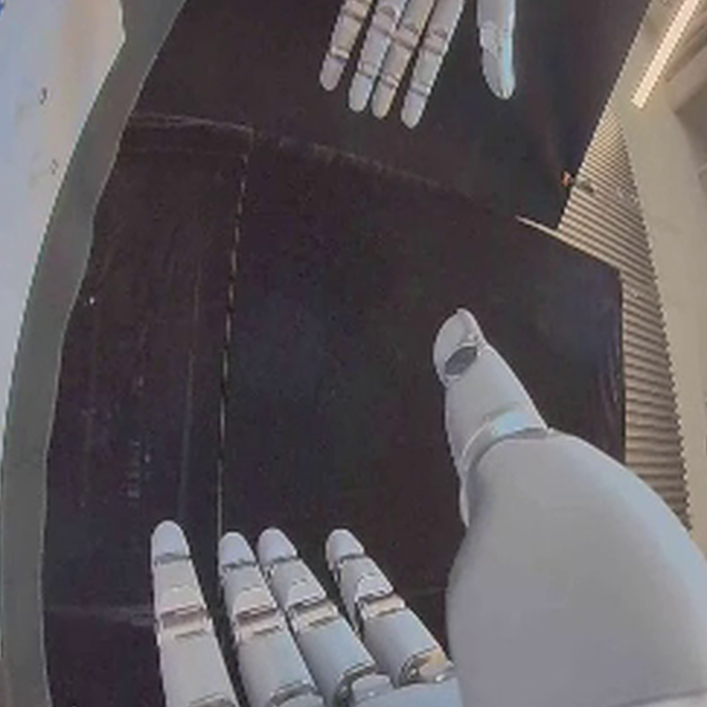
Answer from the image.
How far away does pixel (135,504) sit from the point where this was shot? Its depth is about 0.65 m.
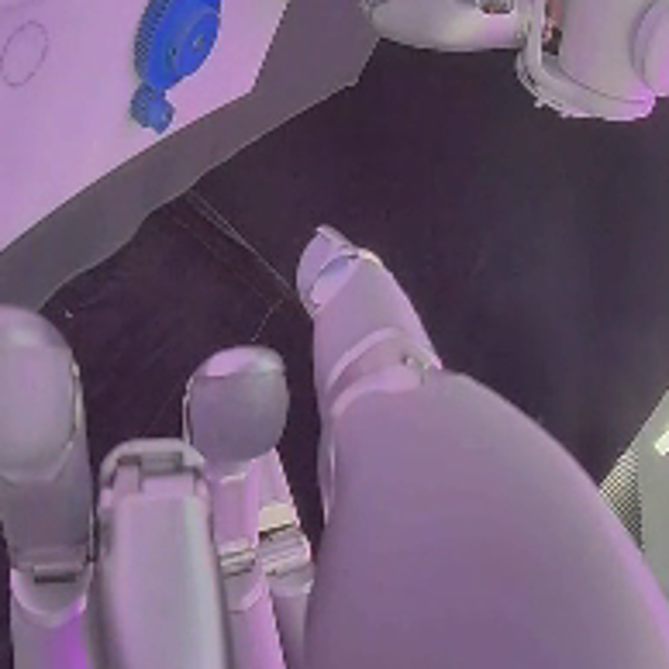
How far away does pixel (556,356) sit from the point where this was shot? Its depth is about 1.15 m.
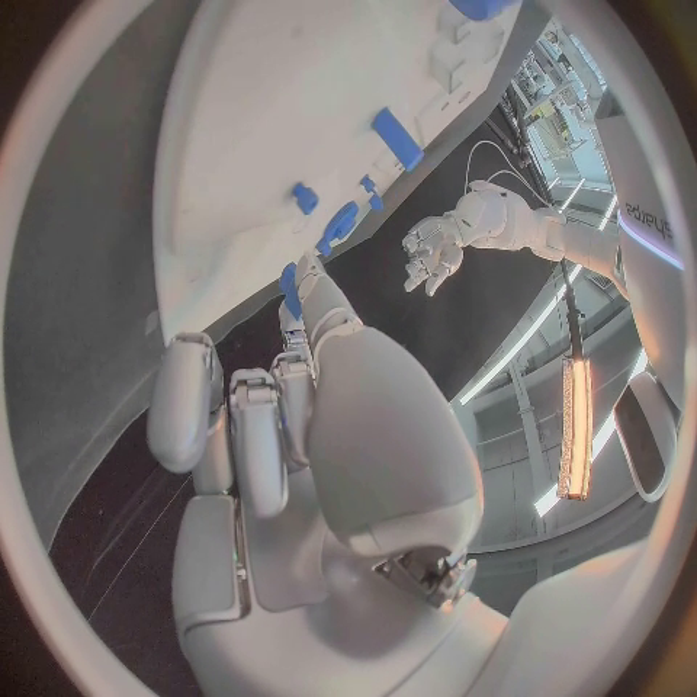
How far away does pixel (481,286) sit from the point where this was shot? Its depth is about 1.03 m.
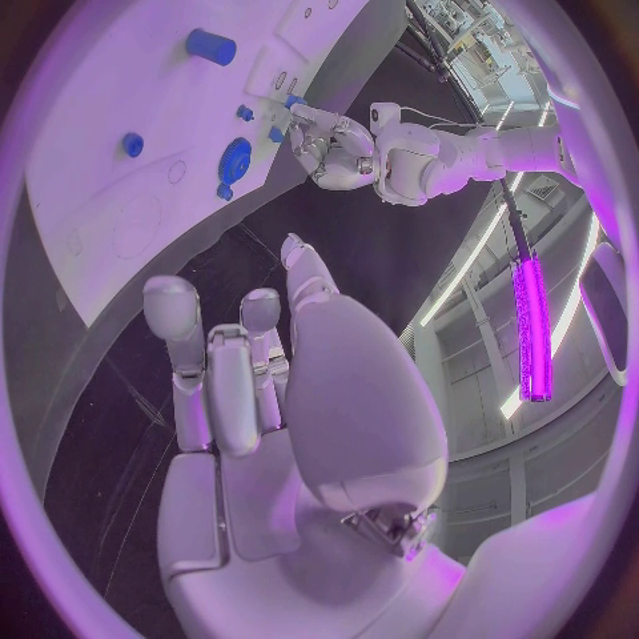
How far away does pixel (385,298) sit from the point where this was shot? Its depth is about 1.22 m.
